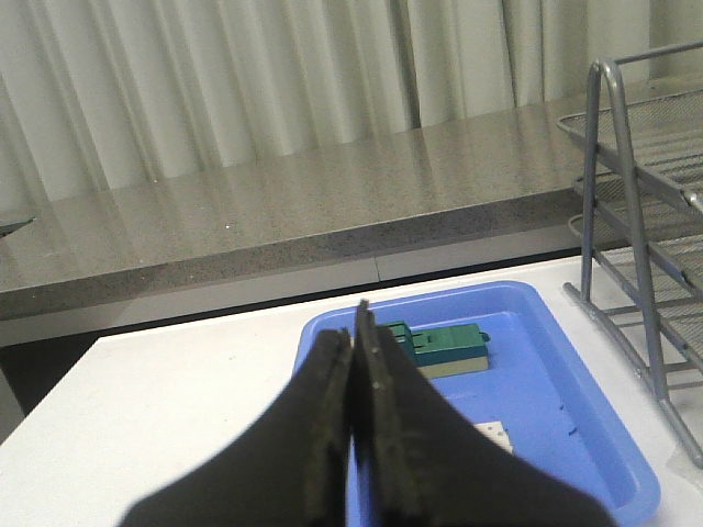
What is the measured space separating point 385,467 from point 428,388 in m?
0.02

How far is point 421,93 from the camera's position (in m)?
1.16

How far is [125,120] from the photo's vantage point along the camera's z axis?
1267 millimetres

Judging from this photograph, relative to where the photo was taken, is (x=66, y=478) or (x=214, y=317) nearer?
(x=66, y=478)

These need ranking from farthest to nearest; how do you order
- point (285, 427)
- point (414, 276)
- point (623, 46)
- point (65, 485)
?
point (623, 46) > point (414, 276) > point (65, 485) > point (285, 427)

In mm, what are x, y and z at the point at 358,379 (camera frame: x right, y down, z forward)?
(1, 29, 110)

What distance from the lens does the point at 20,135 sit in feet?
4.26

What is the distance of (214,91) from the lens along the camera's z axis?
3.900 ft

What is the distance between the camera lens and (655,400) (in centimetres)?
44.2

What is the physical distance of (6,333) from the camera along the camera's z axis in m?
0.78

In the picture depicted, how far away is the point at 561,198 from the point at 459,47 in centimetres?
55.8

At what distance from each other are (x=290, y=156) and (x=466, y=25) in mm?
463

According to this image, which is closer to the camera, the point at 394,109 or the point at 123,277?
the point at 123,277

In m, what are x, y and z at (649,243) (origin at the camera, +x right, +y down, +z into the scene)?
(0.222, 0.003, 0.405)

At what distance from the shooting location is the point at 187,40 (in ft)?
3.77

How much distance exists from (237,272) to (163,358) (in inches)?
5.63

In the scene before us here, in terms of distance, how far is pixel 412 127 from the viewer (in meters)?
1.21

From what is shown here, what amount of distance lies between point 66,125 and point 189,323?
2.517ft

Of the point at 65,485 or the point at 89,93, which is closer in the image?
the point at 65,485

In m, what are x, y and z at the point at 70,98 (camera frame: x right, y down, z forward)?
(-0.651, -0.326, 1.256)

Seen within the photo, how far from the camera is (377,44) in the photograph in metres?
1.14

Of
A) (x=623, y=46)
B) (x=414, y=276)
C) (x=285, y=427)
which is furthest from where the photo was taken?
(x=623, y=46)

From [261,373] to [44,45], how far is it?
1040mm
